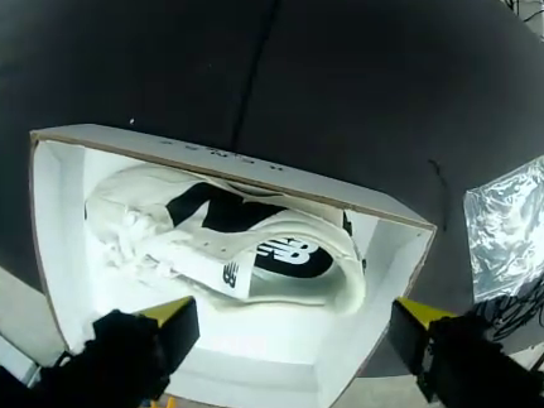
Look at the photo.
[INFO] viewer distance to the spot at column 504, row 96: 24.8 cm.
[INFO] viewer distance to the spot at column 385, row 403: 165.8 cm.
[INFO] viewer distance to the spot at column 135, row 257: 19.9 cm.
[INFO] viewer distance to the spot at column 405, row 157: 27.6 cm.
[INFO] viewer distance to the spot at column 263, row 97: 26.0 cm.
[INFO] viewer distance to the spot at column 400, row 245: 23.9 cm.
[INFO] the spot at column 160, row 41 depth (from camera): 23.7 cm.
